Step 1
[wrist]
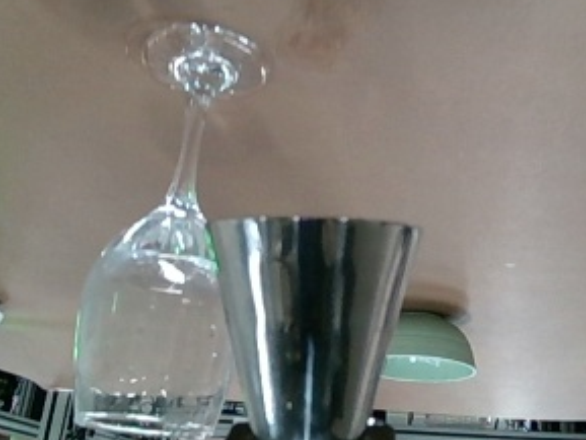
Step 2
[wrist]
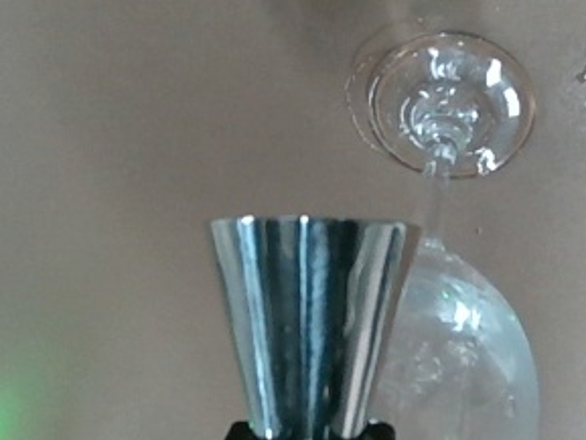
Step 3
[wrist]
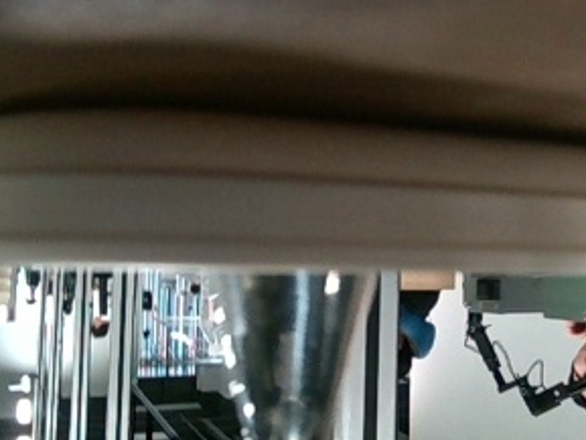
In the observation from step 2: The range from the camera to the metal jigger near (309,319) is 13.2 centimetres.
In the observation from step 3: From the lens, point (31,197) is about 6.9 centimetres away.
